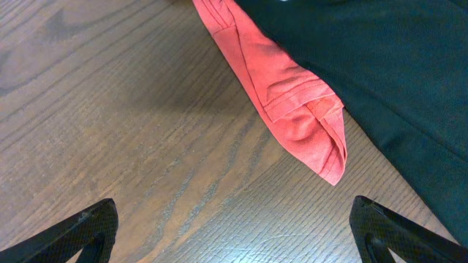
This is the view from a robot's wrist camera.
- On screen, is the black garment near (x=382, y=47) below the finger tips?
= no
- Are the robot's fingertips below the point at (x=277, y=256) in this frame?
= no
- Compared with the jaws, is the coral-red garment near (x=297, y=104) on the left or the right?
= right
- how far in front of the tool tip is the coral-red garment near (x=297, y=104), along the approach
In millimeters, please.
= 132
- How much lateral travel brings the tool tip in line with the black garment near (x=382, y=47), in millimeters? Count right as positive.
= 144
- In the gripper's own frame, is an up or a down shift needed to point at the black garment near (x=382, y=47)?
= up
